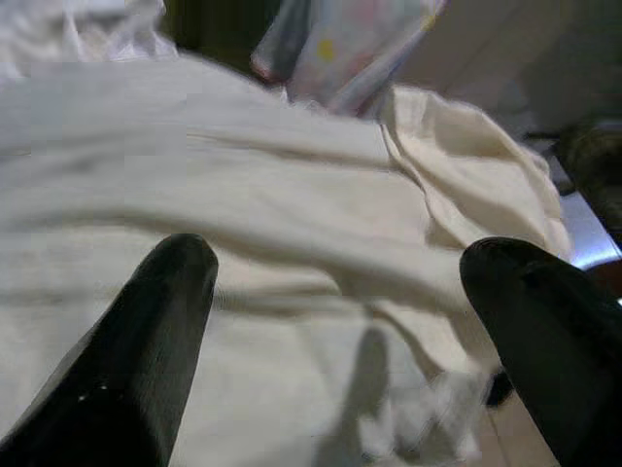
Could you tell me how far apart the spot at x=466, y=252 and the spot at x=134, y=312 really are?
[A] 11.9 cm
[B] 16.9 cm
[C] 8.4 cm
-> C
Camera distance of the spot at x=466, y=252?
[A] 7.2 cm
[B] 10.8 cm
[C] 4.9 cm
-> B
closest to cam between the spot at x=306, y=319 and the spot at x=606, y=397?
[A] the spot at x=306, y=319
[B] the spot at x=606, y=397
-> B
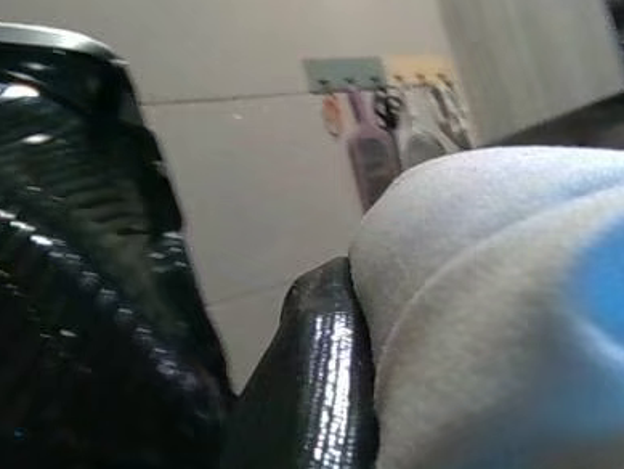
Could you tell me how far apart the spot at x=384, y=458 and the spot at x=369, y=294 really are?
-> 1.9 cm
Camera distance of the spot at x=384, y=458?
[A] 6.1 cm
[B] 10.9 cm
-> A
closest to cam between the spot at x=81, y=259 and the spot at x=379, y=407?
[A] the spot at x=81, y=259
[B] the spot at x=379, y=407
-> B
